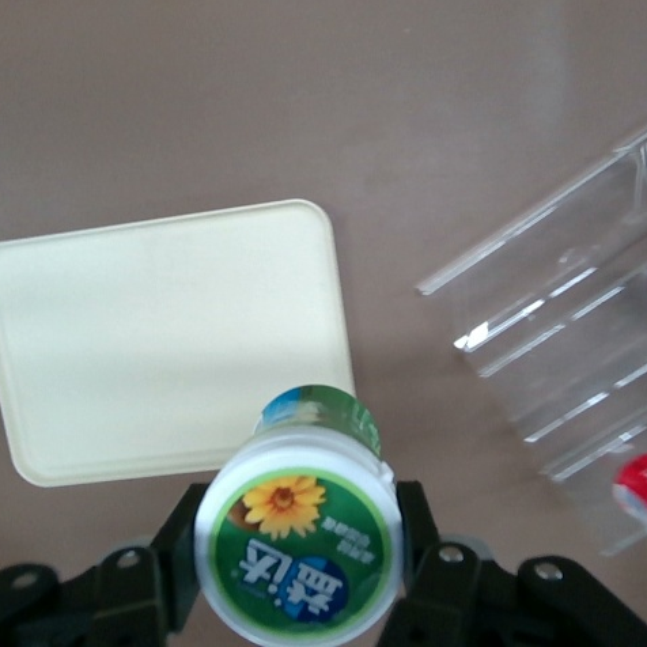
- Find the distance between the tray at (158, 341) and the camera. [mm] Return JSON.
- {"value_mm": 554}
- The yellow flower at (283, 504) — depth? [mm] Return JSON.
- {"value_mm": 131}
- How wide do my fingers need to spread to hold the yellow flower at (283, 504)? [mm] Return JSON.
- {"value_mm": 17}
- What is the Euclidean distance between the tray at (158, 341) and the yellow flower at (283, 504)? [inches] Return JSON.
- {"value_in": 18.1}
